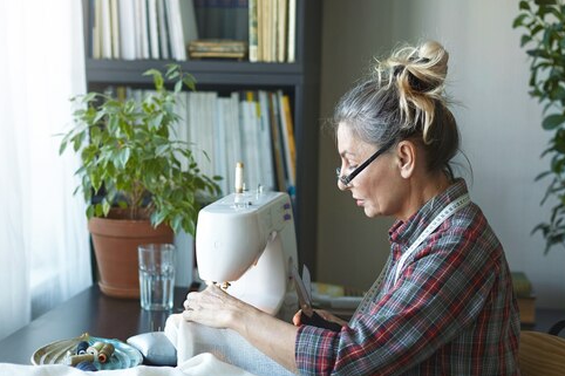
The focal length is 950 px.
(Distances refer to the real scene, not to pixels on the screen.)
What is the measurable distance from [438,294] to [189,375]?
0.43 m

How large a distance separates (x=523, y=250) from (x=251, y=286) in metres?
1.45

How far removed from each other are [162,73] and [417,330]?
1469 mm

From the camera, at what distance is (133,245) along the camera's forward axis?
8.24 ft

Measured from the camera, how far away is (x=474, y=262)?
1.62m

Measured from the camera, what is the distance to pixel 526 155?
3122 mm

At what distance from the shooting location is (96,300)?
8.21ft

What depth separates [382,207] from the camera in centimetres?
182

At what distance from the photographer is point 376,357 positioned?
1550 millimetres

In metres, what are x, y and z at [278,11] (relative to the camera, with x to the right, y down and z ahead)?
(-0.01, -0.51, 2.77)

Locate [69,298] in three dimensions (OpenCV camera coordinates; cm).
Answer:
(-62, 32, 275)

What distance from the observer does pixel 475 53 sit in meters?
3.09

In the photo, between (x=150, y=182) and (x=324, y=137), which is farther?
(x=324, y=137)

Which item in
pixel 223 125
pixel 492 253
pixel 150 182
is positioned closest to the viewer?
pixel 492 253

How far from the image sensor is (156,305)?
2406 mm

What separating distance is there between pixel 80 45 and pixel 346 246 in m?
1.13

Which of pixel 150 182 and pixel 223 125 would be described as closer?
pixel 150 182

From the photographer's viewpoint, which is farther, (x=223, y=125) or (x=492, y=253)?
(x=223, y=125)

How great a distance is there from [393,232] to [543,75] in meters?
1.46

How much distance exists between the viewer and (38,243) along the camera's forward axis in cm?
271

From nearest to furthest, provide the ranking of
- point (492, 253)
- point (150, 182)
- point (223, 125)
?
point (492, 253)
point (150, 182)
point (223, 125)

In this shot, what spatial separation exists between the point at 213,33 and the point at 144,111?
1.94 ft

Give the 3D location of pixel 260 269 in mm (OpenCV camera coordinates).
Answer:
(-46, 172, 1999)
